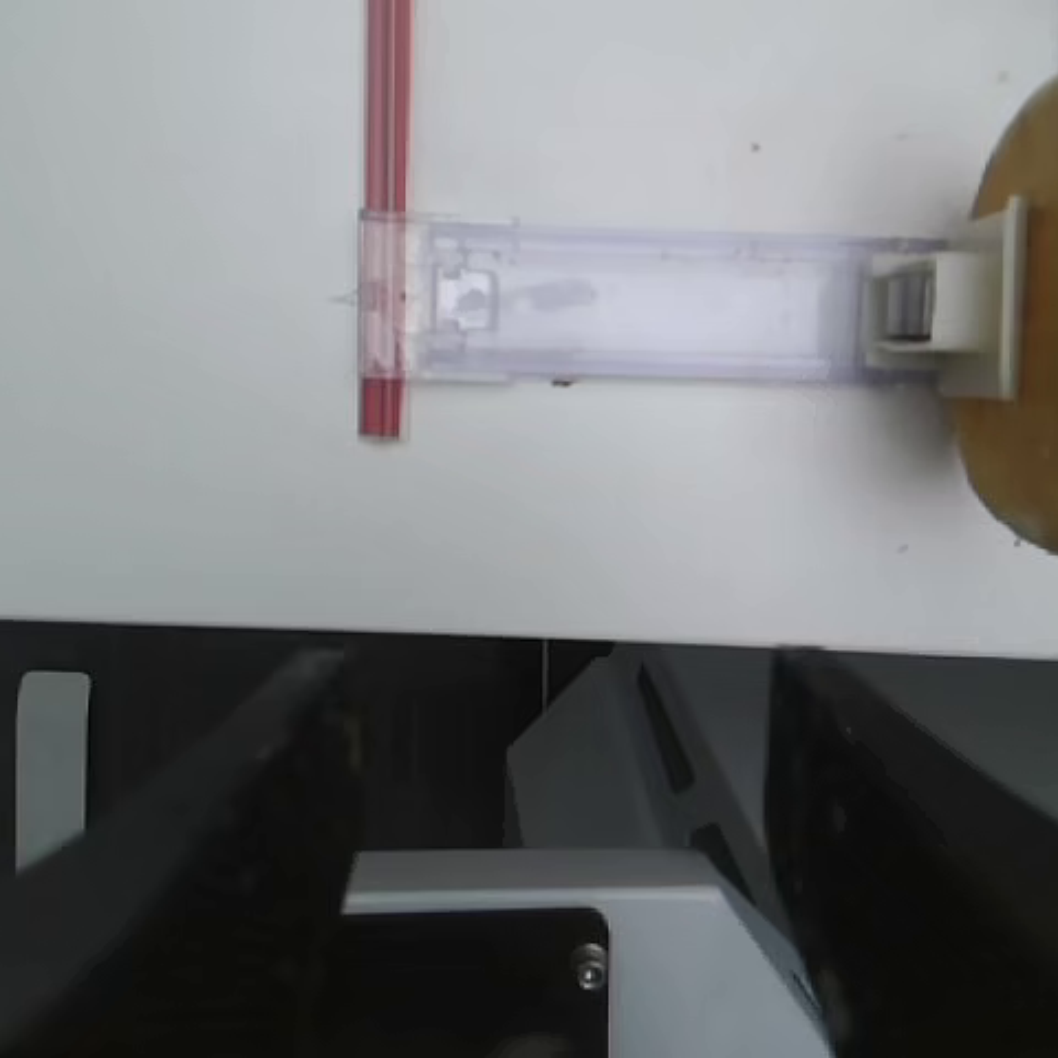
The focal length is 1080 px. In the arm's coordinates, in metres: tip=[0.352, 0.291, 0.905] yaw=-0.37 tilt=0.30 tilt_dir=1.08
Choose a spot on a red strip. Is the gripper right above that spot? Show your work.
Red strip: at (382, 100)
Spot straight below the gripper: (536, 543)
Gap right in the picture ≈ -0.035 m
Gap up in the picture ≈ 0.106 m
Picture right, in the arm's axes = (cos(yaw), sin(yaw)) = (cos(-0.37), sin(-0.37)) = (0.932, -0.362)
Picture up, in the arm's axes = (-sin(yaw), cos(yaw)) = (0.362, 0.932)
Move = gap right * picture right + gap up * picture up = -0.035 * (0.932, -0.362) + 0.106 * (0.362, 0.932) = (0.006, 0.111) m
New position = tip + move = (0.352, 0.291) + (0.006, 0.111) = (0.358, 0.402) m
Length of the move = sqrt(0.006^2 + 0.111^2) = 0.111 m
Lined up (within 0.02 m)? 0.111 >= 0.02, so no
